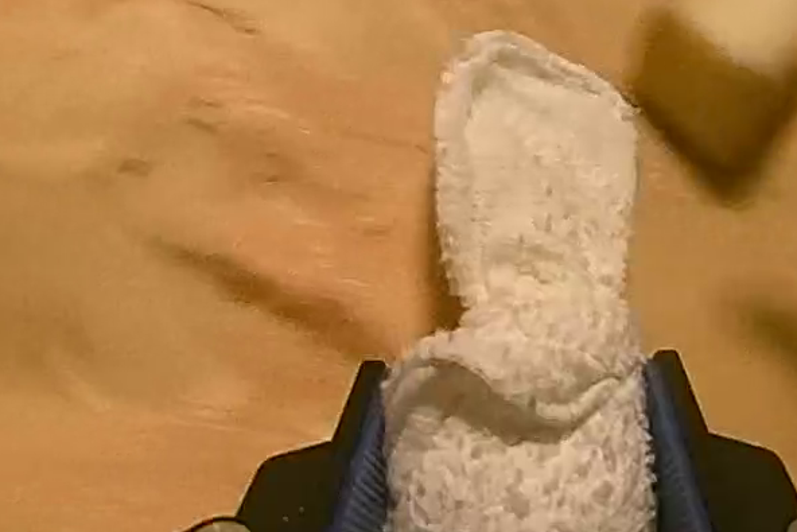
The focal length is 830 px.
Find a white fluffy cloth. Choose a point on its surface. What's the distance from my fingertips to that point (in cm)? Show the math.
Where the fingertips would meet: at (520, 402), depth: about 13.1 cm
White fluffy cloth: at (517, 454), depth: about 10.3 cm
Ahead = object depth - fingertip depth = 10.3 - 13.1 = -2.8 cm
Right of the fingertips: about 0.0 cm
Down from the fingertips: about 0.0 cm
Straight-line distance = sqrt(ahead^2 + right^2 + down^2) = sqrt((-2.8)^2 + 0.0^2 + 0.0^2) = 2.8 cm
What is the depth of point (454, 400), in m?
0.106
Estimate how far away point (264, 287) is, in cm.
13.9
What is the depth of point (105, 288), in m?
0.135
